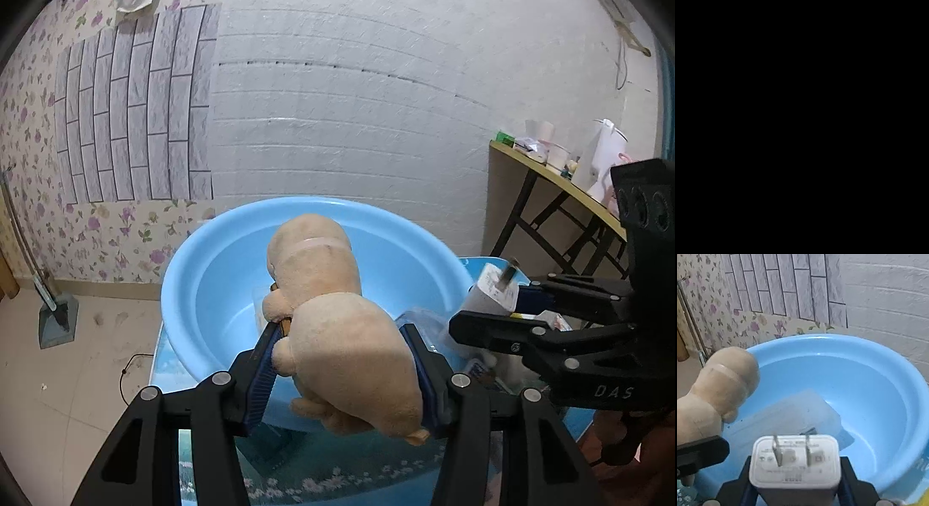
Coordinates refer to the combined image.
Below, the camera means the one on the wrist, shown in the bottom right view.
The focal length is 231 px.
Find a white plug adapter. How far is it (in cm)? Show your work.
Location: (795, 468)
Edge pixels: (749, 474), (841, 474)
Size in the image = 841 - 749 = 92 px
Physical size ≈ 3.9 cm
Distance = focal length * physical size / size in the image = 231 * 3.9 / 92 = 9.8 cm
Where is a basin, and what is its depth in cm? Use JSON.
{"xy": [898, 389], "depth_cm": 23.3}
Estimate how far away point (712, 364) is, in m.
0.16
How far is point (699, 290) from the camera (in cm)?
121.6
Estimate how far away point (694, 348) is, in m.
1.77
